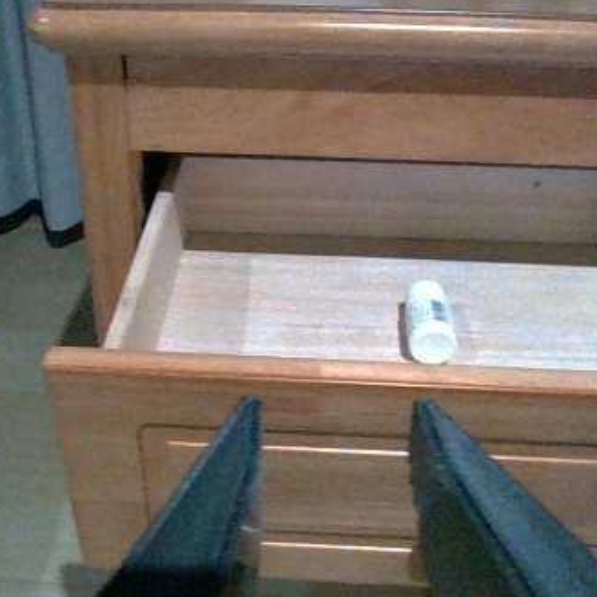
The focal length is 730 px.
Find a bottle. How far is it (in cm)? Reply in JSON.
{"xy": [430, 327], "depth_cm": 44.4}
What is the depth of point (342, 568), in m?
0.360
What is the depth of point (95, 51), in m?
0.420
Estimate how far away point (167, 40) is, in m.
0.411
